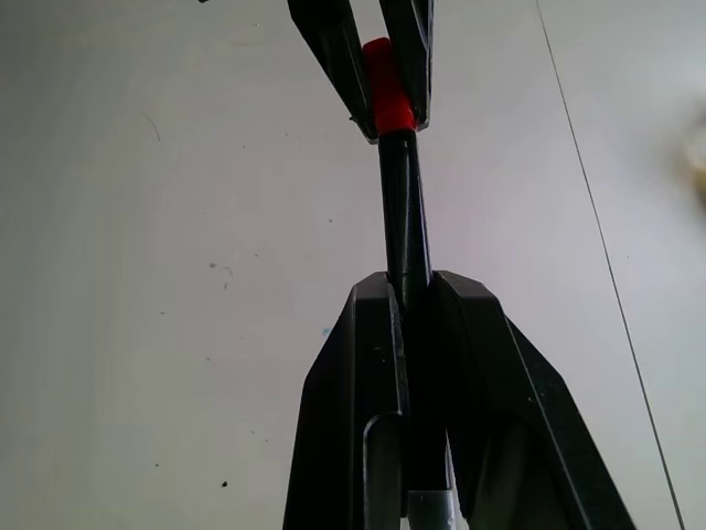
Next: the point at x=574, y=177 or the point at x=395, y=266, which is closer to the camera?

the point at x=395, y=266

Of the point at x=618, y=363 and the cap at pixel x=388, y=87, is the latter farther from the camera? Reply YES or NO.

NO

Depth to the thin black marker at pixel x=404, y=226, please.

around 98 mm

